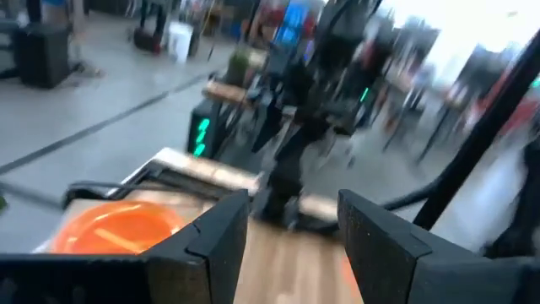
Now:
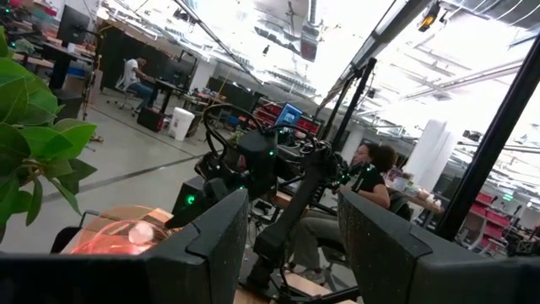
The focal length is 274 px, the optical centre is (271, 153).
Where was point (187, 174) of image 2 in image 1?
[195, 99]
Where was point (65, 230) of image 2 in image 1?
[68, 192]
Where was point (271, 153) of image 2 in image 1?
moved
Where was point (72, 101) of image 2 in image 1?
[57, 35]
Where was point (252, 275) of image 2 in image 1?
[268, 207]
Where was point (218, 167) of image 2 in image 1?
moved
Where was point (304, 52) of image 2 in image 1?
out of view
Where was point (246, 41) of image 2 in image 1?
out of view
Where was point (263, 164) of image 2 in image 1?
moved
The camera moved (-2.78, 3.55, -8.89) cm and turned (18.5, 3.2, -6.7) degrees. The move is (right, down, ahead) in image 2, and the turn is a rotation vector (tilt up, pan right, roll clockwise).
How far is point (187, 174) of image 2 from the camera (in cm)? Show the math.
Match in image 1: (195, 99)
Lens distortion: small
Corrected for the turn = (195, 99) rotated by (-18.5, -3.2, 6.7) degrees = (181, 179)
Disparity in x = 181 - 187 = -6 px, too small to triangulate
Depth by eye: about 430.8 cm
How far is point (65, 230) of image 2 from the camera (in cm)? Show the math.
Match in image 1: (68, 192)
Lens distortion: small
Corrected for the turn = (68, 192) rotated by (-18.5, -3.2, 6.7) degrees = (13, 264)
Disparity in x = 13 - 65 = -52 px
Pixels from centre = 13 - 271 = -258 px
Depth = (focal length * move right - pixels from centre * move ahead) / disparity = (274 * (-2.78) - (-258) * (-8.89)) / (-52) = (-761.72 - 2293.62) / (-52) = -3055.34 / (-52) = 58.8 cm
